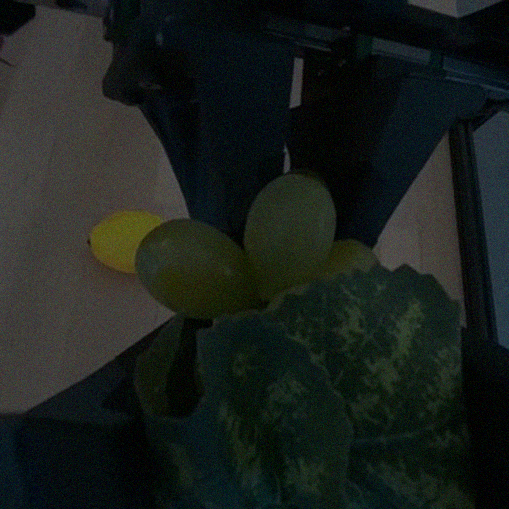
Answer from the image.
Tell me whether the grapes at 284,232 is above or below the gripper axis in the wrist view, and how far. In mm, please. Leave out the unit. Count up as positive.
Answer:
28
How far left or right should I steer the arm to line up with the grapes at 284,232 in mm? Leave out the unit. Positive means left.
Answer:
3
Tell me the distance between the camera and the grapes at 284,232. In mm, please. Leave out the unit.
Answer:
92
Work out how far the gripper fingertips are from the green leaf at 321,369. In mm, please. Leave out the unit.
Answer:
40
